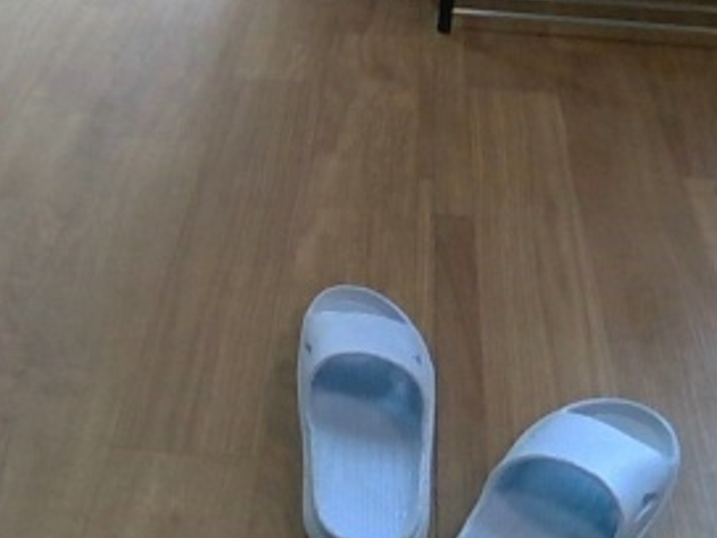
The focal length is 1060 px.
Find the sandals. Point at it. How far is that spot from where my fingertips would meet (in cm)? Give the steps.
Where the fingertips would meet: pixel (395, 365), depth ≈ 10.2 cm
Sandals: pixel (362, 420), depth ≈ 70.0 cm
Forward = object depth − fingertip depth = 70.0 − 10.2 = 59.8 cm
Right of the fingertips ≈ 3.1 cm
Down from the fingertips ≈ 16.3 cm
Total distance = √(forward² + right² + down²) = √(59.8² + 3.1² + 16.3²) = 62.1 cm
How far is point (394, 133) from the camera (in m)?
1.07
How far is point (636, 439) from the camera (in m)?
0.68
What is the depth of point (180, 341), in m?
0.82
